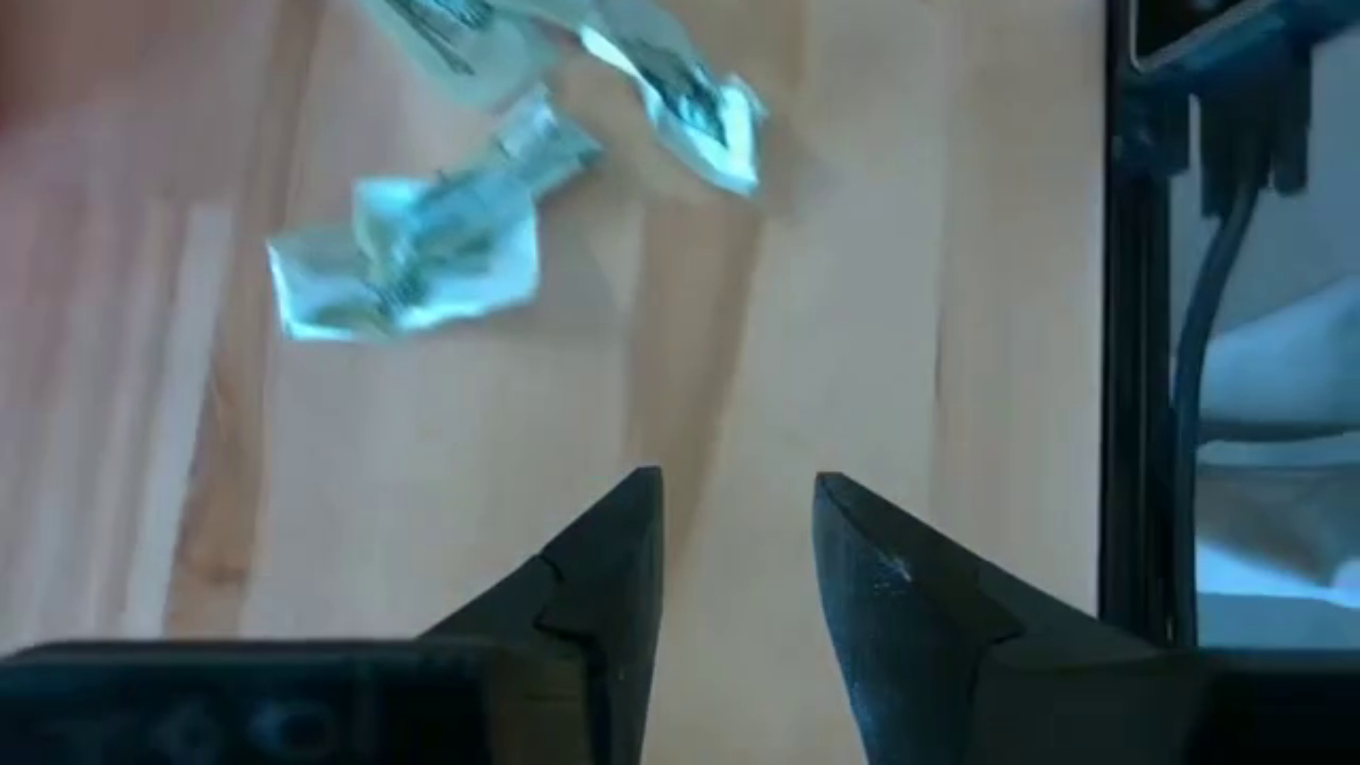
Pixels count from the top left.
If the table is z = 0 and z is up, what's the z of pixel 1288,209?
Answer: around 31 mm
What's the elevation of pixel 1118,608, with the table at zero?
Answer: around 0 mm
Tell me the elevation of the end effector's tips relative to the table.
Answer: around 60 mm
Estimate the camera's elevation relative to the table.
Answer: around 167 mm
